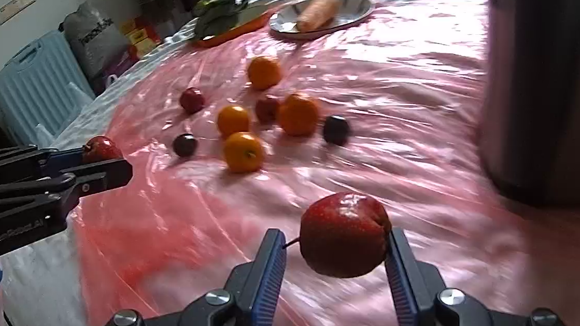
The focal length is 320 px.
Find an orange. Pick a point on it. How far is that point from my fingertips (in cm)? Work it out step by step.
Where the fingertips would meet: pixel (336, 241), depth ≈ 12.9 cm
Orange: pixel (243, 149), depth ≈ 28.5 cm
Forward = object depth − fingertip depth = 28.5 − 12.9 = 15.6 cm
Right of the fingertips ≈ -8.4 cm
Down from the fingertips ≈ -4.1 cm
Total distance = √(forward² + right² + down²) = √(15.6² + (-8.4)² + (-4.1)²) = 18.2 cm
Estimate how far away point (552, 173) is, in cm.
19.5
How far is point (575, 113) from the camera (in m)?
0.158
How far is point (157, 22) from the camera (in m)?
1.736
